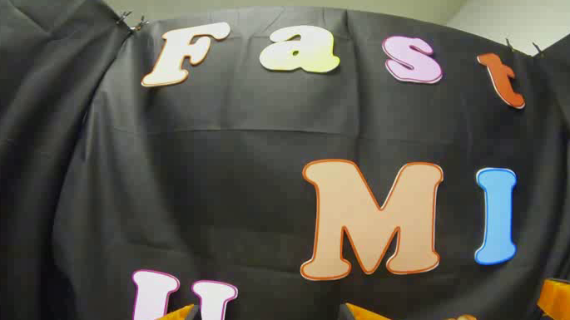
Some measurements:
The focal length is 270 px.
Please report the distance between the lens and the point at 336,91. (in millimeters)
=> About 755 millimeters.
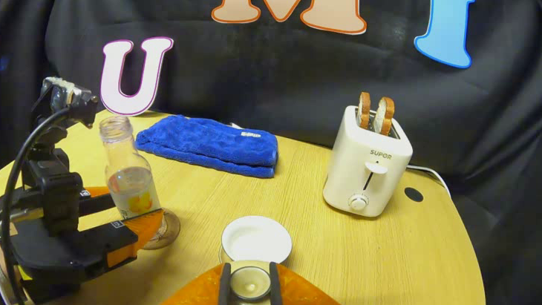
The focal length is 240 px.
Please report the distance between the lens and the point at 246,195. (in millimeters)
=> About 438 millimeters.
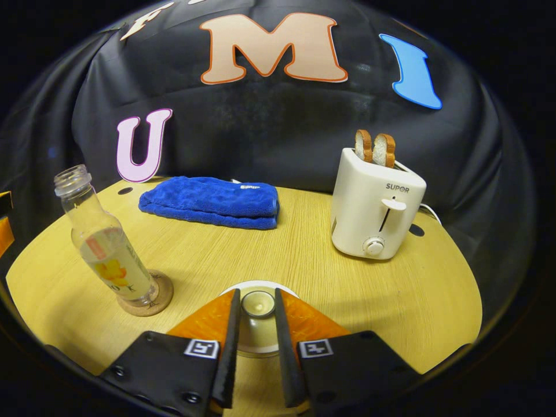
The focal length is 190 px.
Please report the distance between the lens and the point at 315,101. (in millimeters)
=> About 393 millimeters.
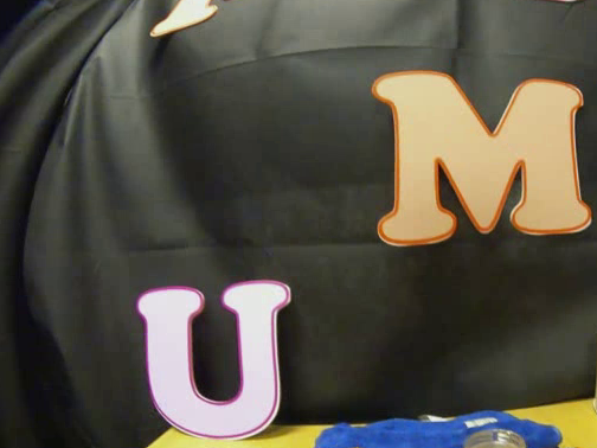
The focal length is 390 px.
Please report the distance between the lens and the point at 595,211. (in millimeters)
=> About 474 millimeters.
